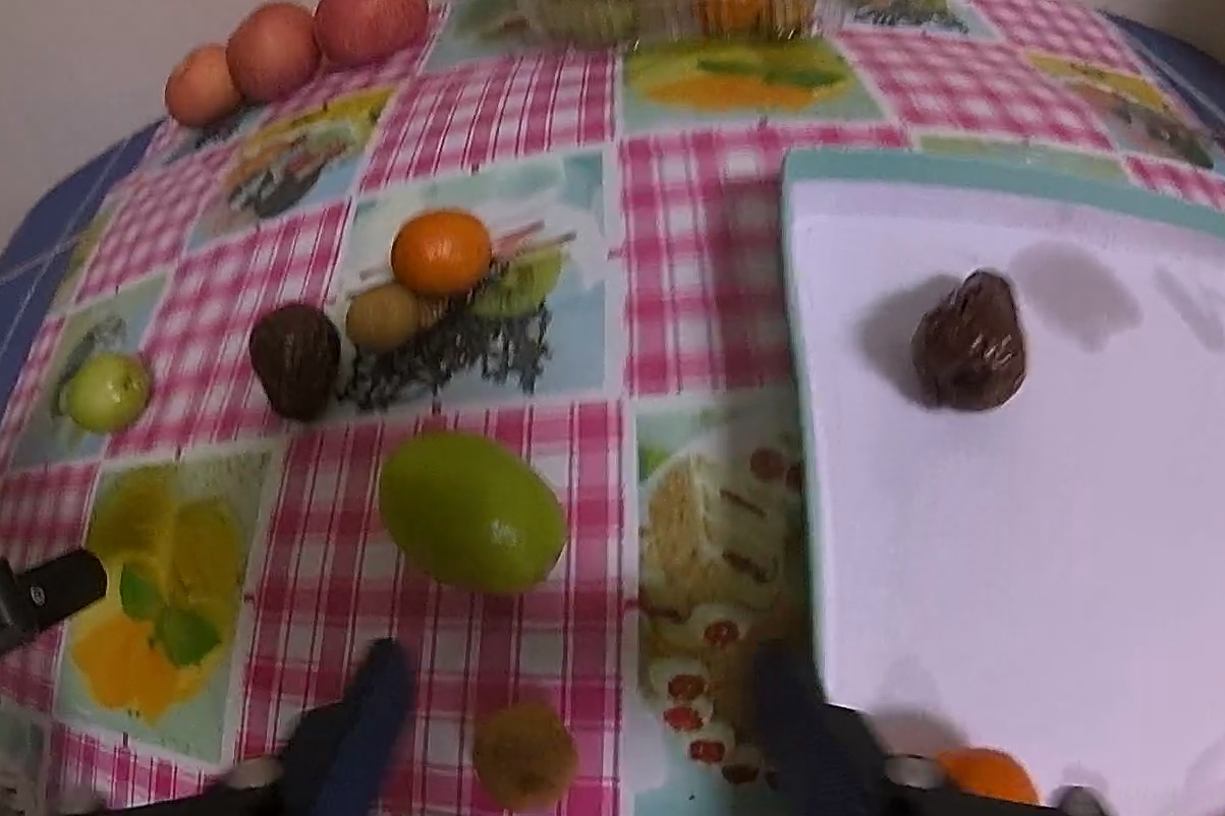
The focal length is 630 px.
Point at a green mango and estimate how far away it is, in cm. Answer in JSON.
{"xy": [472, 525], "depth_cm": 14.2}
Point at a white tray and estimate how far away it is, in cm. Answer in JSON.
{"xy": [1089, 503], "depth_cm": 13.2}
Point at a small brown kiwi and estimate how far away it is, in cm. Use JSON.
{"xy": [525, 754], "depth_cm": 12.8}
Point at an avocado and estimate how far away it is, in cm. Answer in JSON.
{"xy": [294, 360], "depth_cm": 18.9}
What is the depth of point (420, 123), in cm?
26.3
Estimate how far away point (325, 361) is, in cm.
19.6
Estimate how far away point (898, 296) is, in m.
0.170
